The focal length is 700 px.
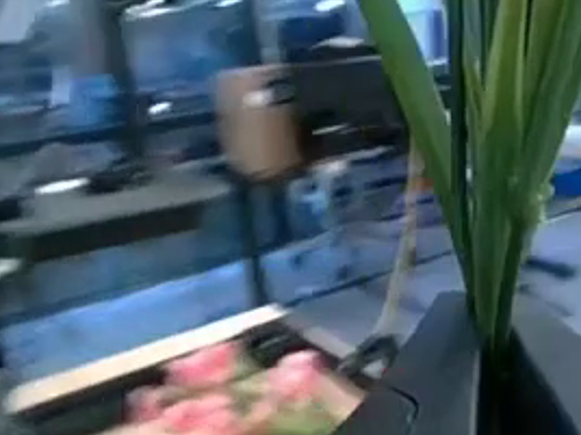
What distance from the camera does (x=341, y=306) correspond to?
3.307m

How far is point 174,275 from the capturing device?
3.889 m

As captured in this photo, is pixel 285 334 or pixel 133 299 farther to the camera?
pixel 133 299

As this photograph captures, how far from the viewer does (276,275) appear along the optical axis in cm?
377.6

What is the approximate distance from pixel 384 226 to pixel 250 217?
4.705ft

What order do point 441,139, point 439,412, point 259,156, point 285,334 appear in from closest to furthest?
1. point 439,412
2. point 441,139
3. point 285,334
4. point 259,156

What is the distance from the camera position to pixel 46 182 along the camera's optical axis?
4.233ft

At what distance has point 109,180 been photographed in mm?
1227

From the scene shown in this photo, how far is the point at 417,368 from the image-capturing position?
7.7 cm

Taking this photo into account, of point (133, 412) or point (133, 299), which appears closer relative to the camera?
point (133, 412)

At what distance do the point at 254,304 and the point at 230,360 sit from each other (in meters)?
2.222

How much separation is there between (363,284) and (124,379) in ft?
9.079

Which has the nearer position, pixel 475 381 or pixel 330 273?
pixel 475 381

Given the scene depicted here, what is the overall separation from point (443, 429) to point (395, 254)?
12.500 feet

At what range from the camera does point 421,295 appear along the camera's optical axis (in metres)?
3.251

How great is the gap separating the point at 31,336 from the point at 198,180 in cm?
253.8

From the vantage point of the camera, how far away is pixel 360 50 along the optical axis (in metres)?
2.479

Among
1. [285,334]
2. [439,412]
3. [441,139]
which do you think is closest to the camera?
[439,412]

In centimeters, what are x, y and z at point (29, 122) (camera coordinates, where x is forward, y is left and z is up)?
(346.1, 115.4, 43.5)

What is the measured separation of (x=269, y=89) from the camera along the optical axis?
2.520 metres

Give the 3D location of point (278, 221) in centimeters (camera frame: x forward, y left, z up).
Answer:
(387.5, 4.7, -2.2)

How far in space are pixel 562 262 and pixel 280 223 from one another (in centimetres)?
150.3

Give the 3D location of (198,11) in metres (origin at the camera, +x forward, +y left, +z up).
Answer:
(3.765, 0.456, 1.063)
